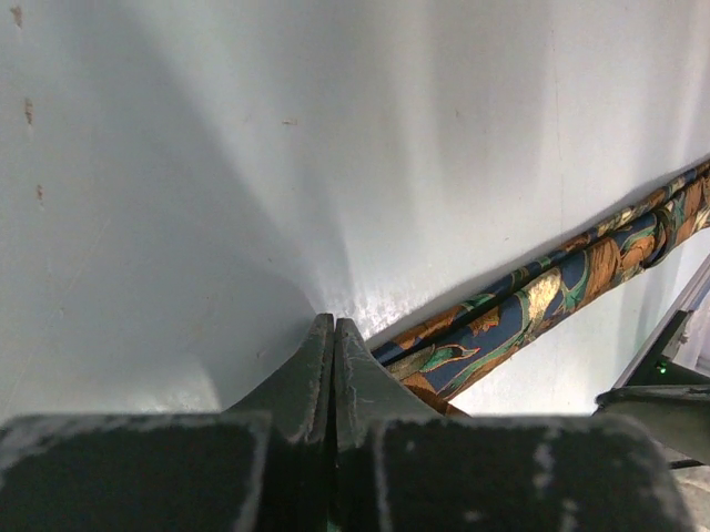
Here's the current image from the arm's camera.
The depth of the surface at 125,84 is 9 cm.
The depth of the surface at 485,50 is 17 cm.
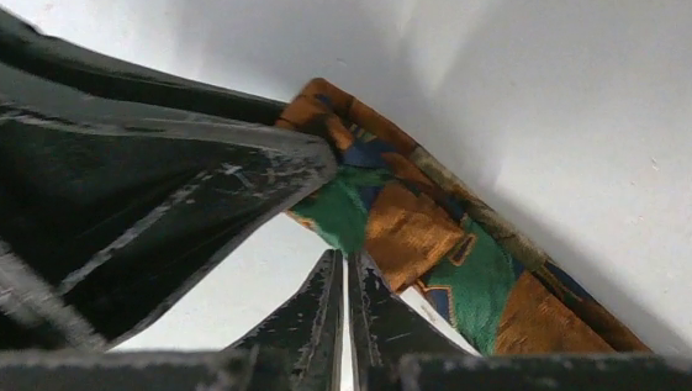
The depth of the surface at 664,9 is 13 cm.
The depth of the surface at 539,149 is 15 cm.
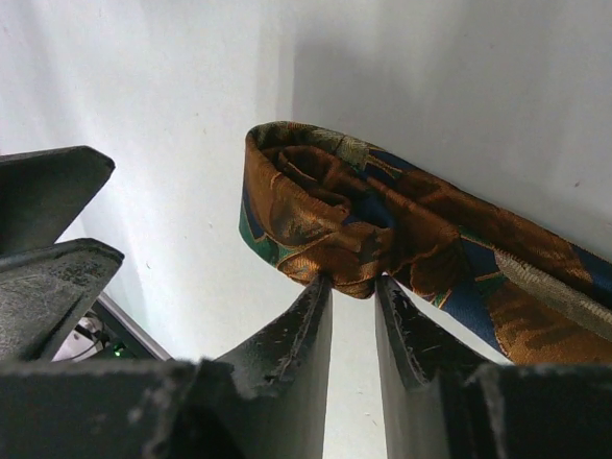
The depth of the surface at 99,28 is 25 cm.
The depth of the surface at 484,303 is 12 cm.
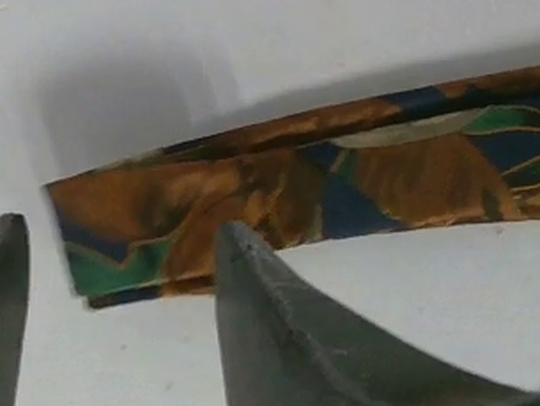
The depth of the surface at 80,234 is 22 cm.
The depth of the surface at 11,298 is 11 cm.
